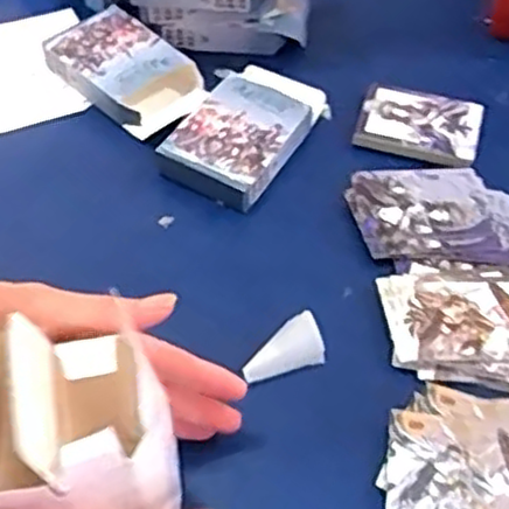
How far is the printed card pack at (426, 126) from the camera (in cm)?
62.7
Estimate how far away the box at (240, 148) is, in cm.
61.4
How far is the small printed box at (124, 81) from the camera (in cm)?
65.2
